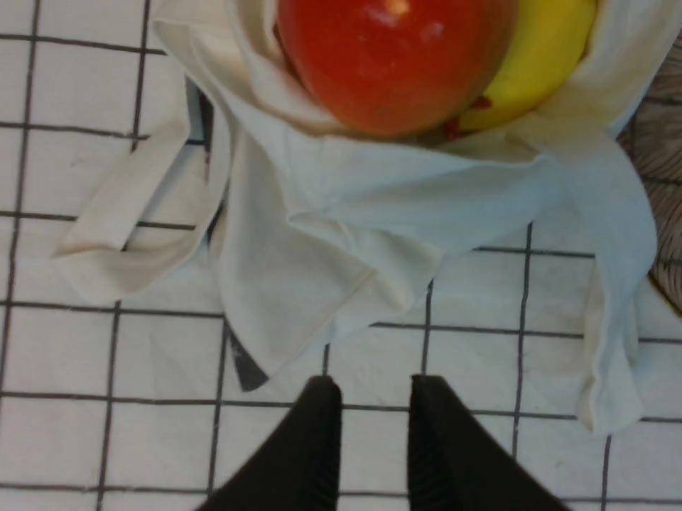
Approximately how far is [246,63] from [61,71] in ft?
0.368

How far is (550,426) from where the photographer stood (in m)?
0.311

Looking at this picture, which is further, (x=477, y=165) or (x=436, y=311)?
(x=436, y=311)

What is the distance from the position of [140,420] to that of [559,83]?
234 millimetres

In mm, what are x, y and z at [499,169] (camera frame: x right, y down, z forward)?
(61, -33, 246)

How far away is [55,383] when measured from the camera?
0.296 metres

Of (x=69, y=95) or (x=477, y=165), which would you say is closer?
(x=477, y=165)

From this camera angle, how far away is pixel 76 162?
0.304m

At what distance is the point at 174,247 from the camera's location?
0.985 feet

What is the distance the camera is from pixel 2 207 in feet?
0.985

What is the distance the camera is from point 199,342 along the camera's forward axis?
30.2 centimetres

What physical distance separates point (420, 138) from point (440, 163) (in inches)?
0.69

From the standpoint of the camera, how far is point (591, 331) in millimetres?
315

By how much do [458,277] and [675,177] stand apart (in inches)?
4.78

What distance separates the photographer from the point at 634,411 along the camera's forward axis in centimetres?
31.3

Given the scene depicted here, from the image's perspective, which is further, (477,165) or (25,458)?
(25,458)

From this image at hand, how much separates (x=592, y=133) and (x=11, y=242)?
10.05 inches

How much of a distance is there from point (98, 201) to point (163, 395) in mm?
95

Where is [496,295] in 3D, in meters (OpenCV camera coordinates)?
(0.076, 0.020, 0.313)

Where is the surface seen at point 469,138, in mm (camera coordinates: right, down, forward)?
(50, -45, 247)

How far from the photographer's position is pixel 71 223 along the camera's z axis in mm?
302
